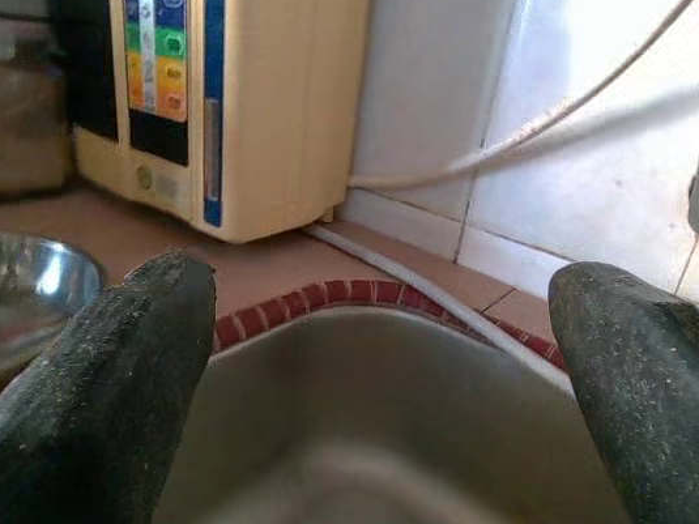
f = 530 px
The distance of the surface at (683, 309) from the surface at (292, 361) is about 307 mm.
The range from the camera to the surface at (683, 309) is 73 mm.
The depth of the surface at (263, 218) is 386 mm.
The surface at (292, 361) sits 361 mm from the camera.
